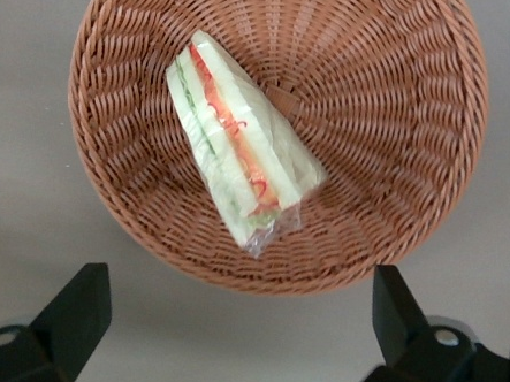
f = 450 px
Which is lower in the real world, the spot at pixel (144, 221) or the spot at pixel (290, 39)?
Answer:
spot at pixel (290, 39)
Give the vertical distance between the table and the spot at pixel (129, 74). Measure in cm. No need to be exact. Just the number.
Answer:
2
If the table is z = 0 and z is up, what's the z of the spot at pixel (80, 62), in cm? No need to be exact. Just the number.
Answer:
5
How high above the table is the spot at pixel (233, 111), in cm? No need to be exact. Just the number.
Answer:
9
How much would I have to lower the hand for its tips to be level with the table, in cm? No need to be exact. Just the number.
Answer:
22
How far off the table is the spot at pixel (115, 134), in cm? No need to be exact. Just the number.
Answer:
3
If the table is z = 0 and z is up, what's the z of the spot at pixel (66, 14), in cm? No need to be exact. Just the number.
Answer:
0
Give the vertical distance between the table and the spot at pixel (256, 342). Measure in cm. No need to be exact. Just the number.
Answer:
0
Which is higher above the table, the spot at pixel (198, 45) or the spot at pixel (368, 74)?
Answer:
spot at pixel (198, 45)
